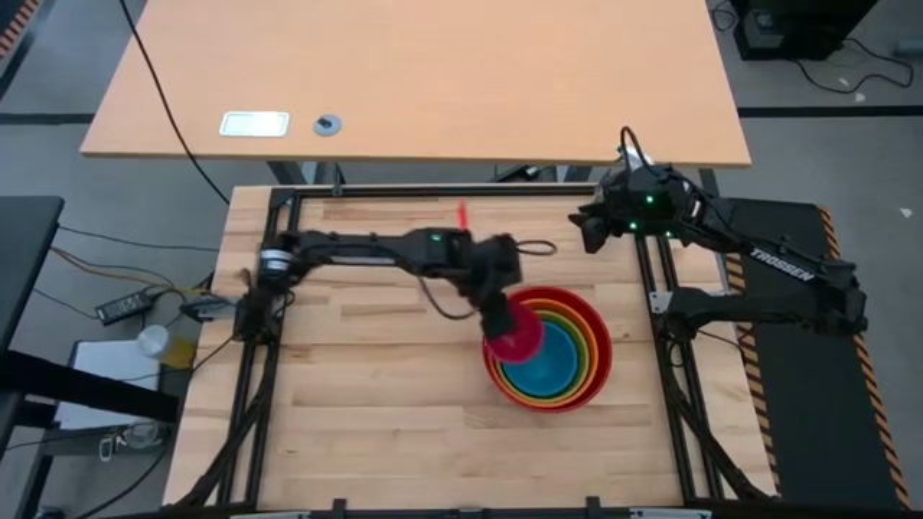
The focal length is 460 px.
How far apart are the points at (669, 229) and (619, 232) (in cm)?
9.4
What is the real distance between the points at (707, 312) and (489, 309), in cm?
42.4
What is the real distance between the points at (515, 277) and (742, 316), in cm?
42.0
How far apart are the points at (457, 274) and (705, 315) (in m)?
0.511
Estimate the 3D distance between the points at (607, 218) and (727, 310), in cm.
29.1
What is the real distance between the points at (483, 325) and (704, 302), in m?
0.444
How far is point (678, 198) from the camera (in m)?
0.683
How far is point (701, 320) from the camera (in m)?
0.894
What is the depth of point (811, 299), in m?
0.741
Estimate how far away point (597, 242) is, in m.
0.765
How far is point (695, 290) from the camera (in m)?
0.904
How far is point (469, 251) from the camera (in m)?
0.731
